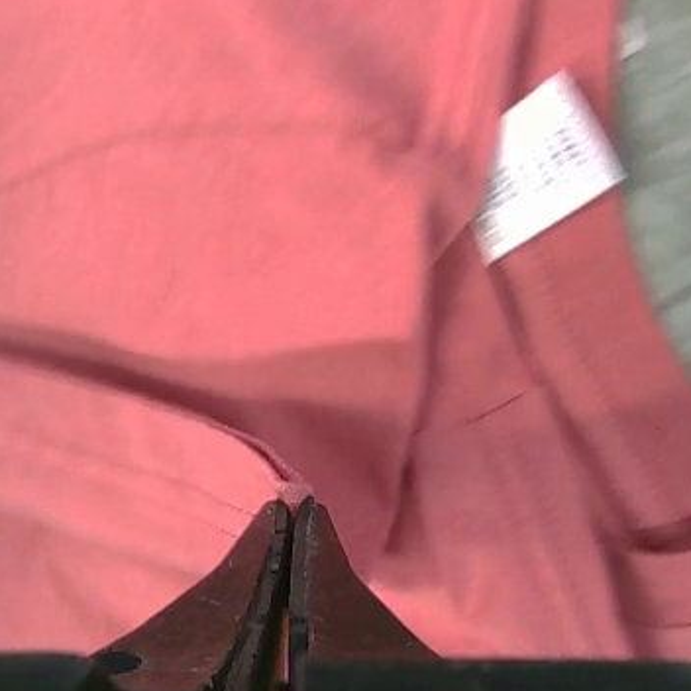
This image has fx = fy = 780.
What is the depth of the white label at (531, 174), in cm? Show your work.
Actual size: about 2.4 cm
Endpoints: (500, 125), (560, 220)
Size in pixels = sqrt((560 - 500)^2 + (220 - 125)^2) = 112 px
Depth = focal length * actual size / size in pixels = 780 * 2.4 / 112 = 16.7 cm
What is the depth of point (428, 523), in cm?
18.8
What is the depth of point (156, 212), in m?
0.194
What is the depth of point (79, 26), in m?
0.185
